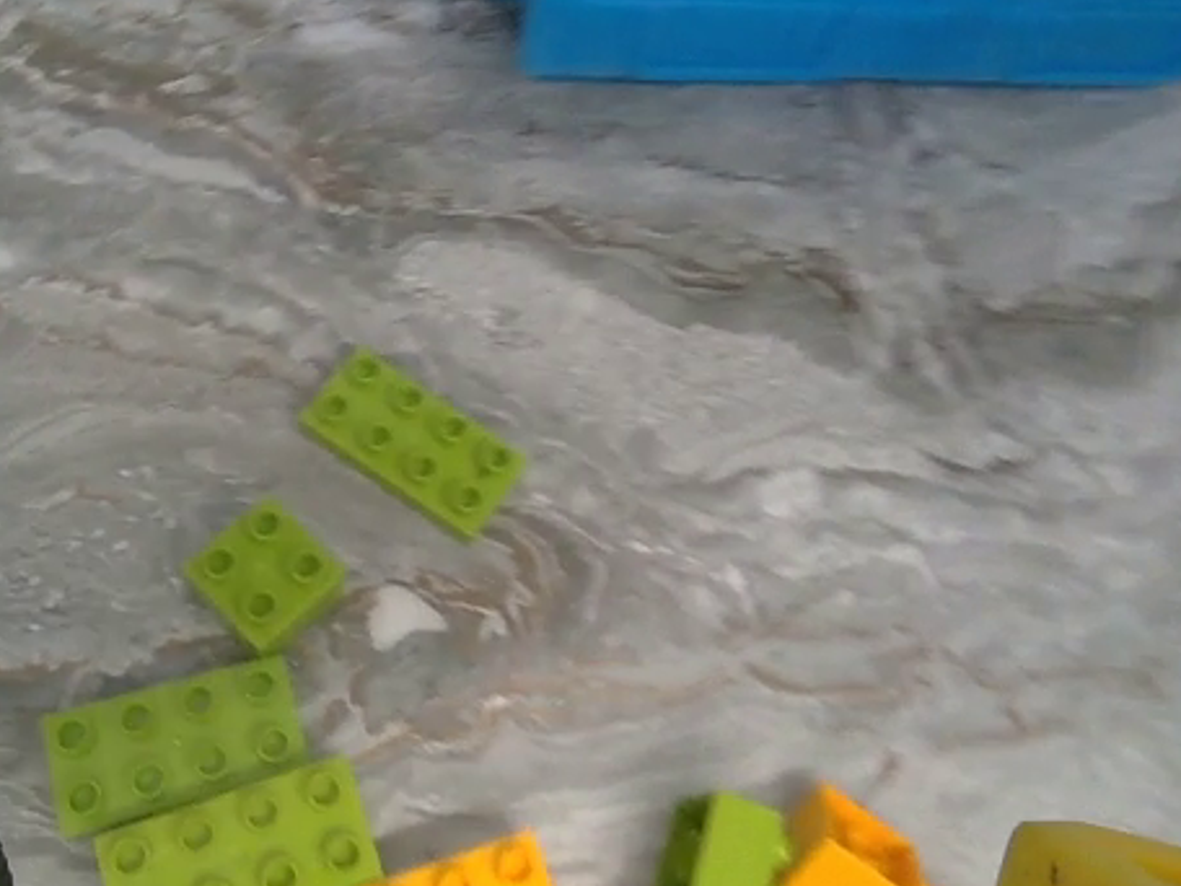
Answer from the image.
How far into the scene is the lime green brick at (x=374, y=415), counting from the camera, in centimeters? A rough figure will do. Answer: Maybe 31 centimeters.
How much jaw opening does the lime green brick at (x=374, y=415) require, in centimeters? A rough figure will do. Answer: 3 centimeters wide.
